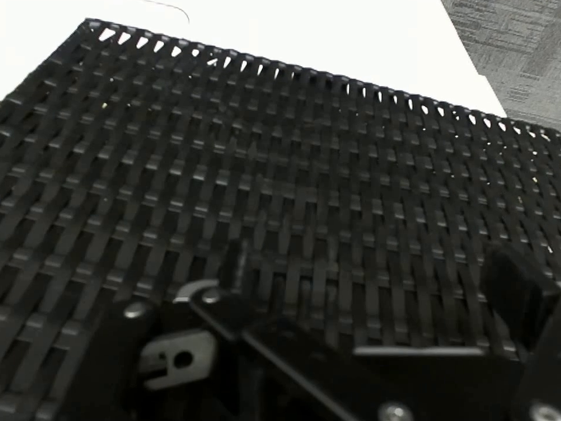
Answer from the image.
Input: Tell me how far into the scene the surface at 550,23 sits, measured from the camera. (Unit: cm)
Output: About 110.1 cm.
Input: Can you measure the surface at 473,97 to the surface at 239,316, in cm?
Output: ~45.1 cm
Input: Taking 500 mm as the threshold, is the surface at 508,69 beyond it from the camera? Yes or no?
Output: yes
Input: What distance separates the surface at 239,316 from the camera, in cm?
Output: I'd estimate 10.7 cm.
